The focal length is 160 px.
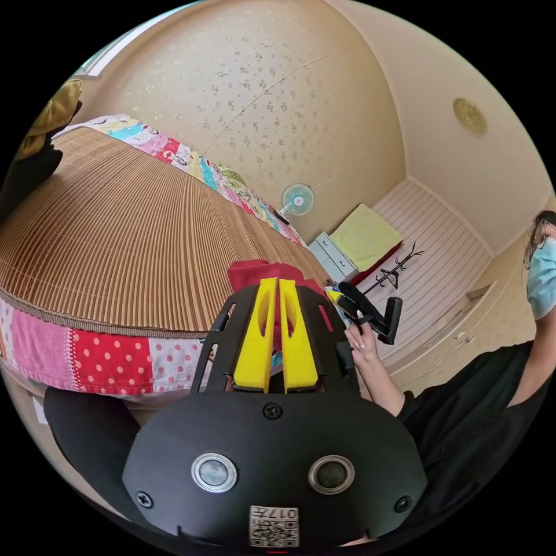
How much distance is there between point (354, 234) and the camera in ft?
9.048

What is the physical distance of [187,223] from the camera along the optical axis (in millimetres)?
472

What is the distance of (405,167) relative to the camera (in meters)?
2.285

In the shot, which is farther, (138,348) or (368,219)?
(368,219)

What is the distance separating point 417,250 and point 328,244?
5.837 ft

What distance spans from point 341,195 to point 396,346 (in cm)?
295.7

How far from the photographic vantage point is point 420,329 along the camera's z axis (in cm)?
227.4

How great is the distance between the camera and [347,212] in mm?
2868

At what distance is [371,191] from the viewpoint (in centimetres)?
260.9

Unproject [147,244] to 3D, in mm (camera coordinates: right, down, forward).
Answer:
(-306, -93, 299)

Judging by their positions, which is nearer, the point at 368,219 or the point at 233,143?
the point at 233,143

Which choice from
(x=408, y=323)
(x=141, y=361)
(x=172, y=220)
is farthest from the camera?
(x=408, y=323)

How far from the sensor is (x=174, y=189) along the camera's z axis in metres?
0.540

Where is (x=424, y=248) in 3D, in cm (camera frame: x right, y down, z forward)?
(272.8, -67.0, 231.7)

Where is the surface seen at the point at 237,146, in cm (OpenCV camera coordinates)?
(-46.5, -150.6, 136.9)

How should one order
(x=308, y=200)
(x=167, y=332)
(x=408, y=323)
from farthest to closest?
(x=408, y=323)
(x=308, y=200)
(x=167, y=332)

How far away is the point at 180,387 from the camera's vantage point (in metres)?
0.217

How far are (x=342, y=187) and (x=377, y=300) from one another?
2.132 m

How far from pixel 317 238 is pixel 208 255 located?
284.9 centimetres

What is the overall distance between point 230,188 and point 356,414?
5.282 feet

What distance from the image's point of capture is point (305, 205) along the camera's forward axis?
1939mm

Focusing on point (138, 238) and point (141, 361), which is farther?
point (138, 238)

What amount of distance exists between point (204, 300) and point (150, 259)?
15.4cm
